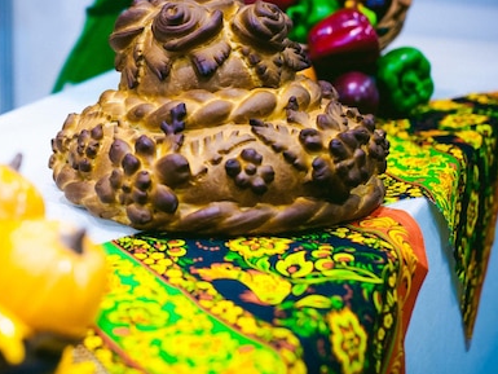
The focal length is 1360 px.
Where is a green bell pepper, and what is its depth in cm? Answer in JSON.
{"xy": [404, 80], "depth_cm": 164.3}
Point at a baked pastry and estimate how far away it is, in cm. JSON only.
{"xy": [217, 127], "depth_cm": 126.4}
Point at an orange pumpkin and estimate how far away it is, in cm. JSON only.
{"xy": [49, 277], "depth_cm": 94.7}
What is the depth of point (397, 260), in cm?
122.8
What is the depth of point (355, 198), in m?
1.28
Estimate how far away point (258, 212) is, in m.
1.23
